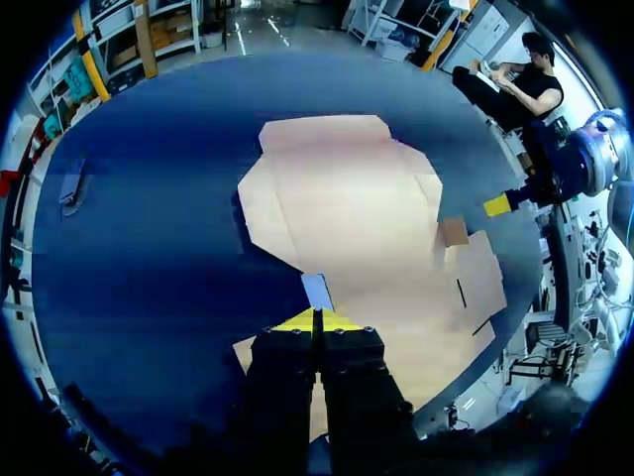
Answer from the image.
<question>How far does the surface at (281, 283) lie from the point of view of this shot? A rough figure will do.</question>
<answer>Approximately 7 inches.</answer>
<question>Based on this photo, what's the distance between the surface at (281, 283) and the surface at (191, 363)? A rough figure will do.</question>
<answer>It comes to 5 inches.</answer>
<question>How far from the surface at (446, 330) is the surface at (475, 188)? A rough figure will do.</question>
<answer>The distance is about 10 inches.</answer>
